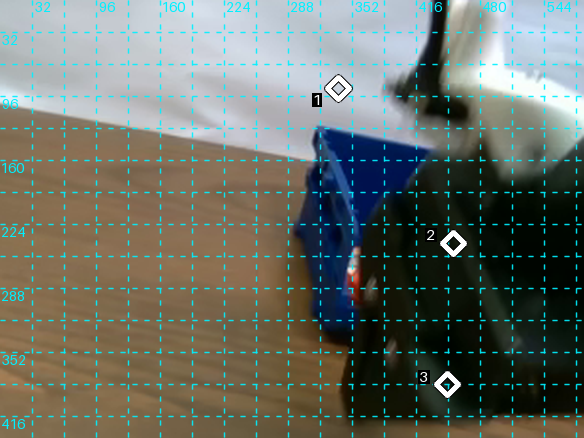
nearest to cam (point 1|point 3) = point 3
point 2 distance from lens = 0.162 meters
